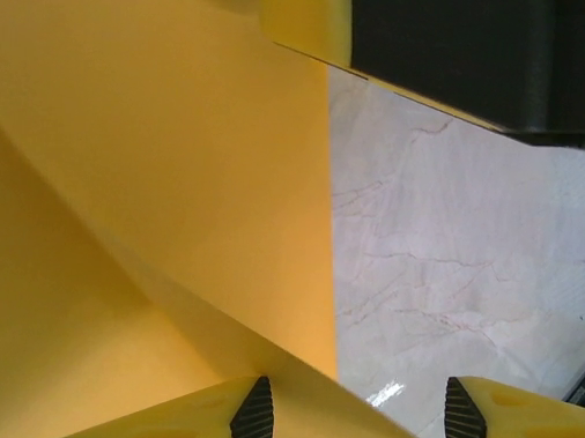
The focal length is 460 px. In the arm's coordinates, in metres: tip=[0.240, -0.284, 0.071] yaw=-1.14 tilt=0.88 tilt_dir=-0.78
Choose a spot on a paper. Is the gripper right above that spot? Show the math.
Paper: at (171, 131)
Going straight down, the gripper lands at: (294, 369)
Offset right in the image ≈ -0.009 m
Offset up in the image ≈ 0.056 m
Image right, in the arm's axes = (cos(yaw), sin(yaw)) = (cos(-1.14), sin(-1.14)) = (0.418, -0.909)
Image up, in the arm's axes = (-sin(yaw), cos(yaw)) = (0.909, 0.418)
Move = offset right · image right + offset up · image up = -0.009 · (0.418, -0.909) + 0.056 · (0.909, 0.418) = (0.047, 0.032) m
New position = tip + move = (0.240, -0.284) + (0.047, 0.032) = (0.287, -0.252) m
Length of the move = √(0.047² + 0.032²) = 0.057 m
Lined up (within 0.02 m)? 0.057 ≥ 0.02, so no
